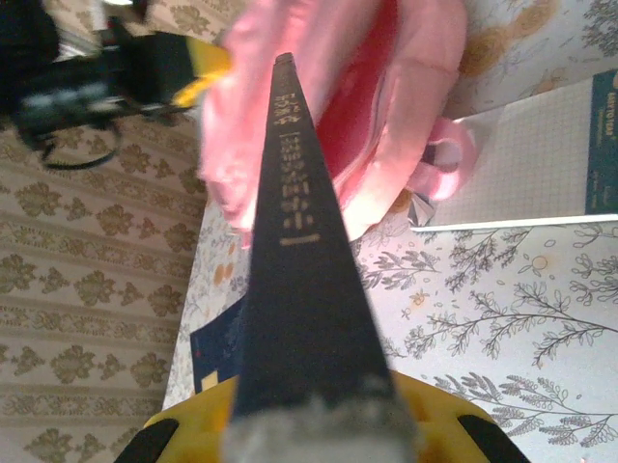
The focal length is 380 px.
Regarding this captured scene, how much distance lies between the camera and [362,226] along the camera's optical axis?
1.146ft

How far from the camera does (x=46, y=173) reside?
27.99 inches

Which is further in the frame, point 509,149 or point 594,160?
point 509,149

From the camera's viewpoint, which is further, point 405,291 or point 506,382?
point 405,291

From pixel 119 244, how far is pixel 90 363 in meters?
0.232

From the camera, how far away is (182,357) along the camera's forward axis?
0.685m

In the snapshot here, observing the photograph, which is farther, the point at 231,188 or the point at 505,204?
the point at 231,188

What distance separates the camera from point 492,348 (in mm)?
248

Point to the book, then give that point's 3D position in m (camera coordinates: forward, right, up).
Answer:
(299, 270), at (0.062, -0.002, -0.006)

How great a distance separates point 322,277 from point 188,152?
2.954 ft

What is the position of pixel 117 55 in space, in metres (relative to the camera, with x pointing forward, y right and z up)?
(0.304, -0.159, 0.144)

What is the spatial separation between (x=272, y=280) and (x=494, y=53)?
337mm

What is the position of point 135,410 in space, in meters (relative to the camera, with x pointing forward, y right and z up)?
(0.736, -0.347, -0.354)

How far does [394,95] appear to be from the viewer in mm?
292

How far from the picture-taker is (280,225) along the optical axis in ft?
0.233

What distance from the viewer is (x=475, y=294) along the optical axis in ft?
0.881

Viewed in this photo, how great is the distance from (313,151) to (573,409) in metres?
0.217

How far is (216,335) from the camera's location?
0.537 metres

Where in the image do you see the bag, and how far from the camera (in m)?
(396, 106), 0.292 m
